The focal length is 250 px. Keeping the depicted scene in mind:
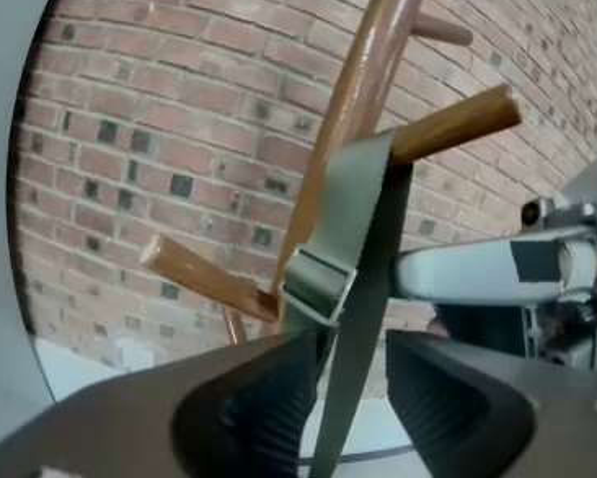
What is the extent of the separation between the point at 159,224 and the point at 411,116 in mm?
562

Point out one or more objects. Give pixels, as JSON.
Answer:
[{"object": "strap", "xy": [364, 239]}]

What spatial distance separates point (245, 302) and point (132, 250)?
483 millimetres

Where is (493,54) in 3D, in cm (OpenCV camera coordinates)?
(44.9, -44.8, 37.6)

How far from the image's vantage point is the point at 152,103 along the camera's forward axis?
40.2 centimetres

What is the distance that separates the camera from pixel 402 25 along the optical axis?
4.28 inches

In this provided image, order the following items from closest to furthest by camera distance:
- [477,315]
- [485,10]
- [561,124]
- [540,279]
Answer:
[540,279], [477,315], [485,10], [561,124]

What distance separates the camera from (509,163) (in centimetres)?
48.2

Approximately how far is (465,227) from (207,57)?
0.692 metres

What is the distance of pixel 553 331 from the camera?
0.316 ft

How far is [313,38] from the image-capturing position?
37.4 cm

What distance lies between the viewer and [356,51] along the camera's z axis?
118 mm

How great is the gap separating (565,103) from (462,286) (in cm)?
91.8

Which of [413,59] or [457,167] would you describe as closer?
[413,59]

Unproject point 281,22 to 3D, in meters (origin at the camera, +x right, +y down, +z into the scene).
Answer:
(-0.050, -0.392, 0.361)

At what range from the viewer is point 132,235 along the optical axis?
0.489m

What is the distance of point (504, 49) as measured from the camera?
14.53 inches

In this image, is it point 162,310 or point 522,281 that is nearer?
point 522,281
